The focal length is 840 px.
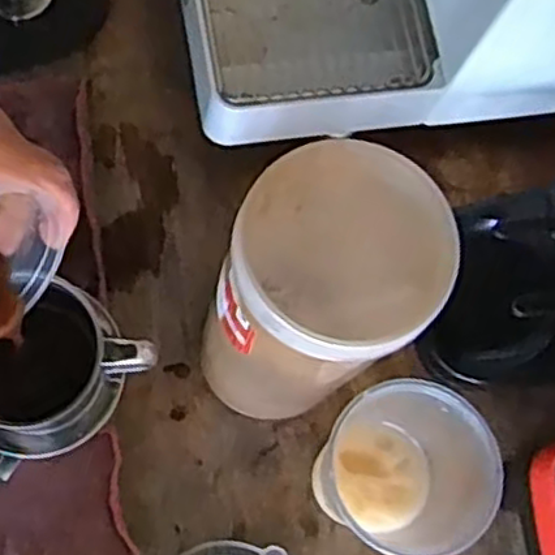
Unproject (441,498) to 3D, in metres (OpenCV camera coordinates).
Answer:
(0.093, 0.126, 0.486)

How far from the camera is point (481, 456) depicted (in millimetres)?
436

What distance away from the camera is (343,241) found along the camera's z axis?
402mm

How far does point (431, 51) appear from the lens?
1.781 ft

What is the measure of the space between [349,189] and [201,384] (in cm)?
19.6

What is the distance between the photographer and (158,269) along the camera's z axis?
54.4 centimetres

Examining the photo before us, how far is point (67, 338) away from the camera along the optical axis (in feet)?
1.438

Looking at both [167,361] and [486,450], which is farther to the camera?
[167,361]

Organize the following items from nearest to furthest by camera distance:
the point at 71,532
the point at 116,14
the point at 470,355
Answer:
the point at 71,532 → the point at 470,355 → the point at 116,14

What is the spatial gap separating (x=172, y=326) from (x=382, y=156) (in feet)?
0.722

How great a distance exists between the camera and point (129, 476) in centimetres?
50.4

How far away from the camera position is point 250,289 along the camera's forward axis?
340 millimetres

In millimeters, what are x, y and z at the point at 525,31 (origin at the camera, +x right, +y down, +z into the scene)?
(133, -132, 481)

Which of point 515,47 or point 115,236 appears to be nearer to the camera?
point 515,47

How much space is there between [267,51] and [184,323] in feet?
0.599

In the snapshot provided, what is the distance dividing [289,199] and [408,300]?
95 mm

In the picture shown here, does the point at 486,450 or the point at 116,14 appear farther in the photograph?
the point at 116,14

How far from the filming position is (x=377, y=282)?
16.11 inches

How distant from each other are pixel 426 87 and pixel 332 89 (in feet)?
0.192

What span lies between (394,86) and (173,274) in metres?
0.179

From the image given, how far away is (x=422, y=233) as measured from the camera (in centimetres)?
38.6

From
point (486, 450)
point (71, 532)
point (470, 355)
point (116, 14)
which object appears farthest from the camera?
point (116, 14)

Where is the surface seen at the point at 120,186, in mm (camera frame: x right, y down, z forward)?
(-105, -61, 559)
